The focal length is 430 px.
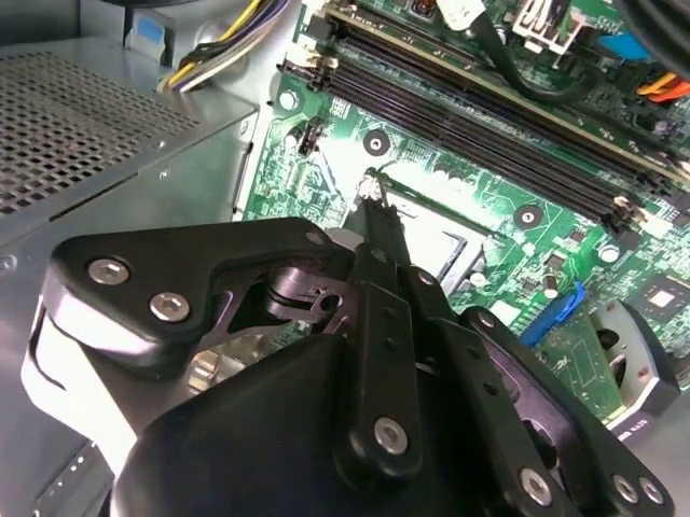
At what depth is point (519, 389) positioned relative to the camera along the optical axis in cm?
10.3

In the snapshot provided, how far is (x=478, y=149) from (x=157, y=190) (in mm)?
125

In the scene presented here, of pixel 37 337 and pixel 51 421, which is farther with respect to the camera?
pixel 51 421

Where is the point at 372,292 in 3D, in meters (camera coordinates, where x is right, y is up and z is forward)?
(0.007, -0.009, 0.100)

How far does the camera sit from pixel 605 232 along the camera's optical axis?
17.2 centimetres

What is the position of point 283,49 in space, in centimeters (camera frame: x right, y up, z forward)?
(-2.7, 9.3, 19.0)

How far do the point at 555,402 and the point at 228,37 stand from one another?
169 mm

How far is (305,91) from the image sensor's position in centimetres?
18.7

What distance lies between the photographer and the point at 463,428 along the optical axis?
0.08 metres

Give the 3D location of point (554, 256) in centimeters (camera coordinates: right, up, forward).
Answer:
(9.7, 0.0, 19.5)

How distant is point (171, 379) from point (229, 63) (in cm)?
15.3

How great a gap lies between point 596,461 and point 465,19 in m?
0.14

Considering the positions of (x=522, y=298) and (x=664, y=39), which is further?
(x=522, y=298)

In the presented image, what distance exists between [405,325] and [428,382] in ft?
0.04

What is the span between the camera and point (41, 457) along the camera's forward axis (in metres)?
0.15

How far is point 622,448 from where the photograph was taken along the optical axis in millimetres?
87

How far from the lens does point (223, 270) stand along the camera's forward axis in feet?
0.29

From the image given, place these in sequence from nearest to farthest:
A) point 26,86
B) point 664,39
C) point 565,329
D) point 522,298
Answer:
point 664,39
point 26,86
point 565,329
point 522,298

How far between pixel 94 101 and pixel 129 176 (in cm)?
5.1

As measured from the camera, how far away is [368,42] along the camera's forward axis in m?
0.17

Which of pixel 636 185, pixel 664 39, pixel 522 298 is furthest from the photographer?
pixel 522 298

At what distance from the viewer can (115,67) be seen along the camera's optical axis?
0.611ft

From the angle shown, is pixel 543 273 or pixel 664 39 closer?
pixel 664 39
